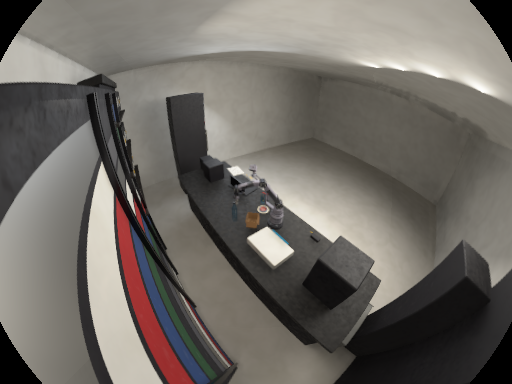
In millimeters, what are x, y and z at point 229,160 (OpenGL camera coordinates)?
(-848, 1007, -5427)

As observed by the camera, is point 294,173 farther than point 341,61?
Yes

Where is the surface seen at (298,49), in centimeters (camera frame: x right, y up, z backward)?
(61.1, 204.9, -184.2)

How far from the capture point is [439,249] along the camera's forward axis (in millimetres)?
2322

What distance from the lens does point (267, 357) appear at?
1.438 metres

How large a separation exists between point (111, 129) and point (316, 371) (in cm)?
333.7

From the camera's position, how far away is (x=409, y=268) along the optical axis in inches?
90.71

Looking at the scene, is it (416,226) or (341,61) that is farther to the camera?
(416,226)

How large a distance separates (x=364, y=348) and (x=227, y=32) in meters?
3.823

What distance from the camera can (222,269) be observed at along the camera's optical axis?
2.492 metres

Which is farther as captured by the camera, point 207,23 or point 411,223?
point 411,223

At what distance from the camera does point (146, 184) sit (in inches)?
160.05

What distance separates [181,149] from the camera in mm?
3293

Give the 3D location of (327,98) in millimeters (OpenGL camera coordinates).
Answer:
(3165, 4138, -6436)

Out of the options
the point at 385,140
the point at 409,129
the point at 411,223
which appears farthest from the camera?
the point at 385,140

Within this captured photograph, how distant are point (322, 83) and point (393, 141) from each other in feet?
12.900

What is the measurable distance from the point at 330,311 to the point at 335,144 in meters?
7.285

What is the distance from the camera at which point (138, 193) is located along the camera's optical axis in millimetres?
1905

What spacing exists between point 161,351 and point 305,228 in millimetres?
2072

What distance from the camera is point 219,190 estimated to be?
2720 mm

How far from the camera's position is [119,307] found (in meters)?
0.260

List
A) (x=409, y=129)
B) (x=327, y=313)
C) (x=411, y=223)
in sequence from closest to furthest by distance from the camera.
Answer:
(x=327, y=313), (x=411, y=223), (x=409, y=129)

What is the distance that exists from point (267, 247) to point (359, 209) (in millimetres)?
3157
